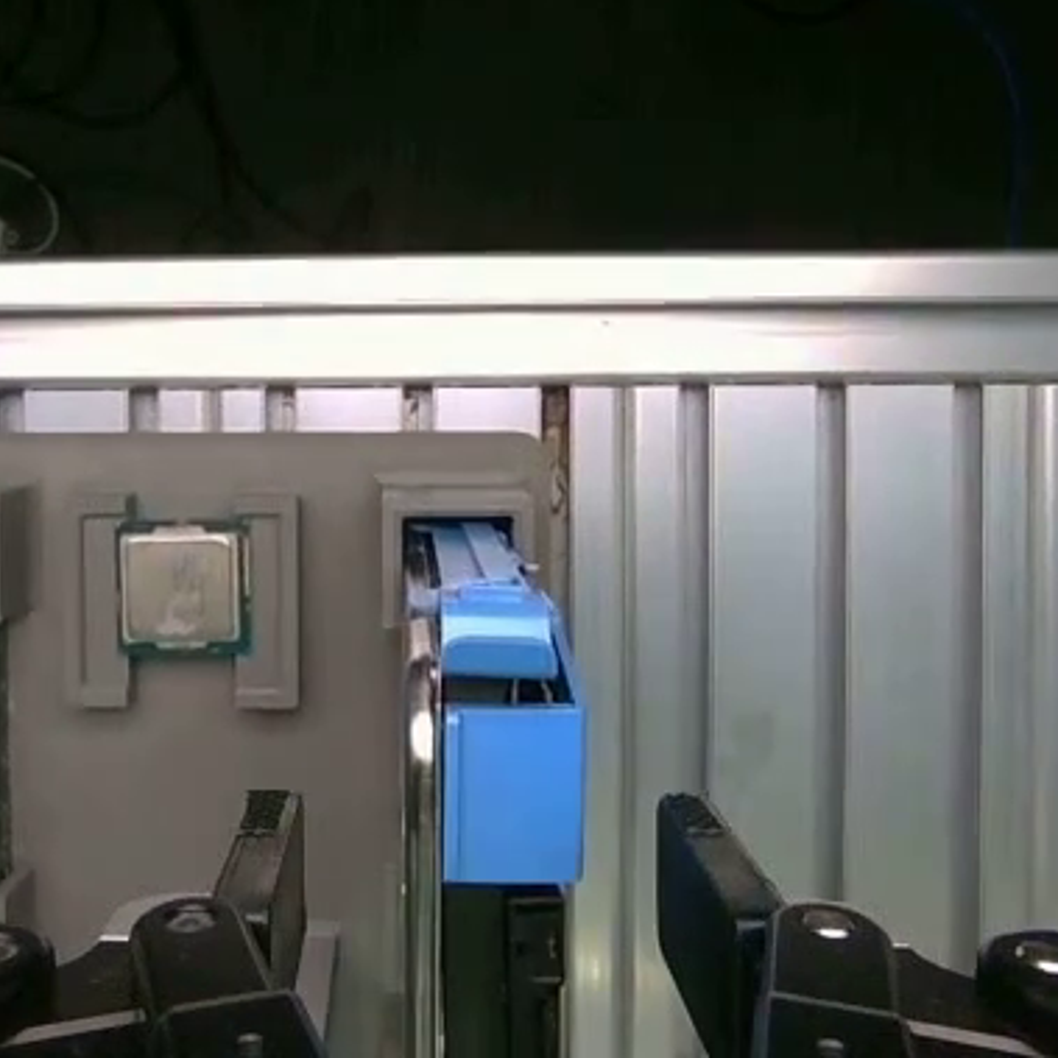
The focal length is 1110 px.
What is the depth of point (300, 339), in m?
0.32
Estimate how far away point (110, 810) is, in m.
0.31
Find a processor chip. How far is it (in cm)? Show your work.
Position in the image: (182, 598)
Endpoints: (184, 526), (184, 651)
Size in pixels = 651 - 526 = 125 px
Actual size ≈ 3.5 cm
Depth = focal length * actual size / size in pixels = 1110 * 3.5 / 125 = 31.1 cm
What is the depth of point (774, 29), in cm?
112.4
